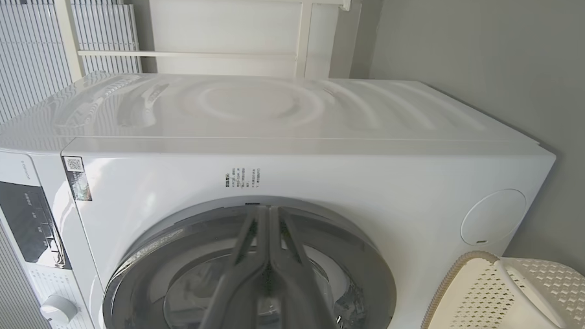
farther target (point (157, 81), point (523, 37)): Point (157, 81)
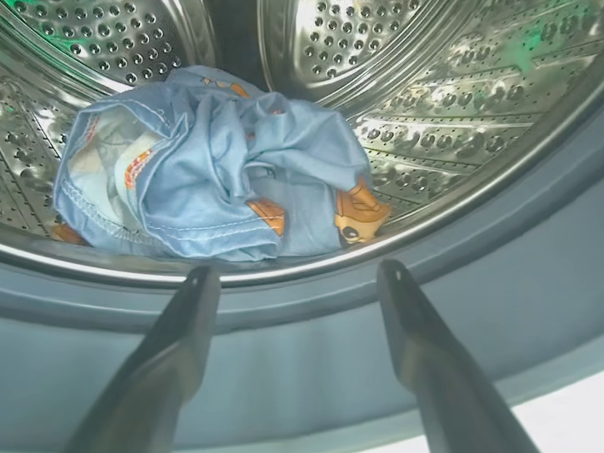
farther target (point (195, 331), point (366, 350)): Point (366, 350)
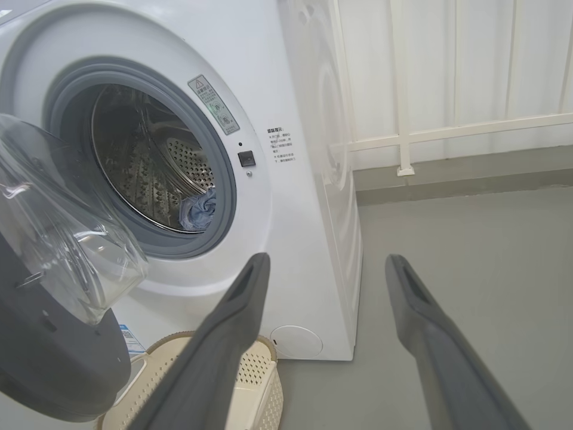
farther target (point (370, 188), point (551, 402)): Point (370, 188)
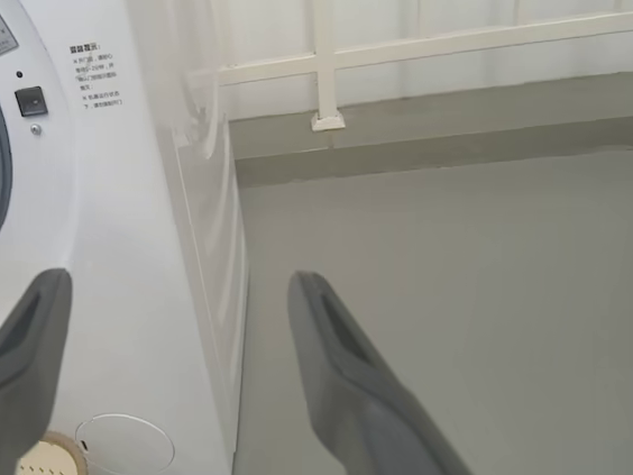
farther target (point (607, 321), point (285, 244)): Point (285, 244)
